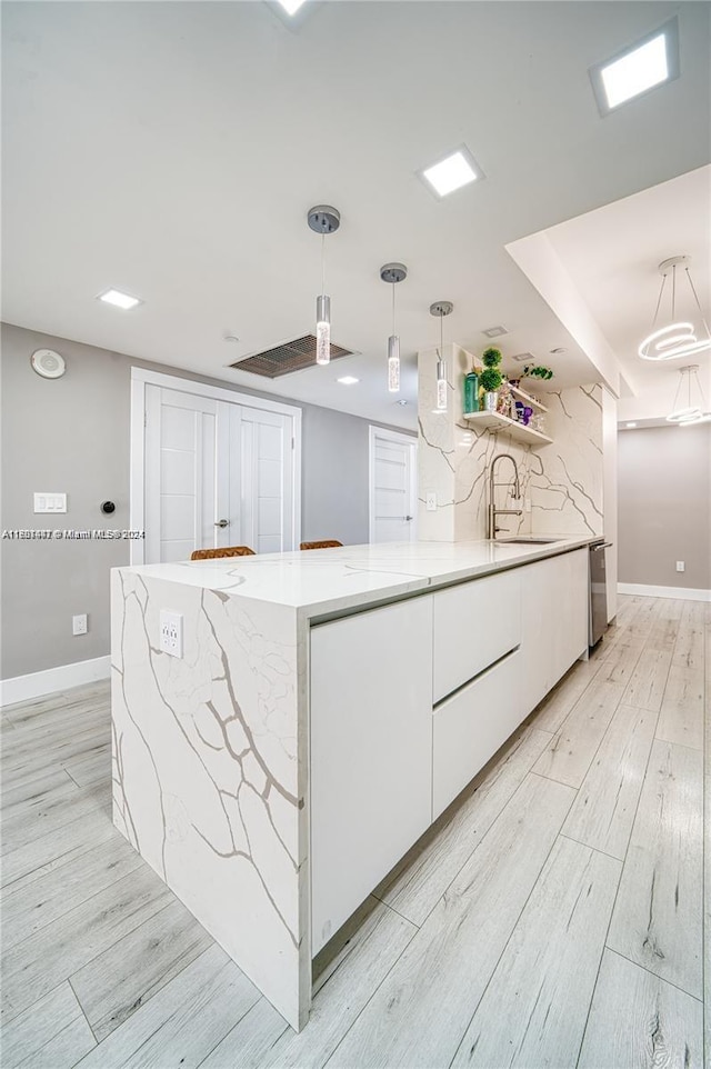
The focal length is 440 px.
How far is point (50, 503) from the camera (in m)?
2.81
